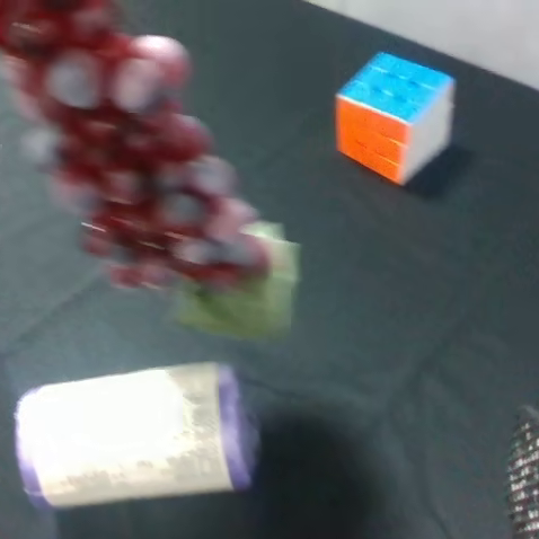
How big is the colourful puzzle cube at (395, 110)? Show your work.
Physical size ≈ 7.2 cm
Edge pixels: (374, 170), (412, 63)
Size in the image = √((412 - 374)² + (170 - 63)²) = 114 px
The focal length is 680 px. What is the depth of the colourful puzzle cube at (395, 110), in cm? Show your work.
Distance = focal length · physical size / size in the image = 680 · 7.2 / 114 = 42.9 cm
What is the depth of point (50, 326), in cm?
45.4
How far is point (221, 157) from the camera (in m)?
0.51
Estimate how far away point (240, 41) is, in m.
0.58
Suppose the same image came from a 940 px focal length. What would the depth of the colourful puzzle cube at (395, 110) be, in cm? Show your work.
Distance = focal length · physical size / size in the image = 940 · 7.2 / 114 = 59.4 cm
